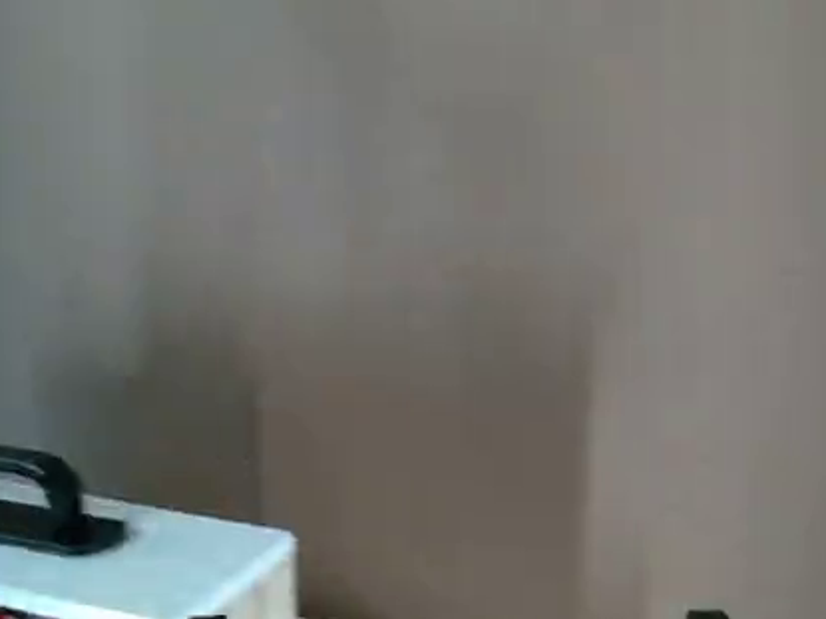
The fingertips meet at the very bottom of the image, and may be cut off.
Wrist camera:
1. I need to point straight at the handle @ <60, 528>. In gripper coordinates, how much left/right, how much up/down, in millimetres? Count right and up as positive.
-180, -41
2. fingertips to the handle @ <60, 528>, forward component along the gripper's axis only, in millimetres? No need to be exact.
162
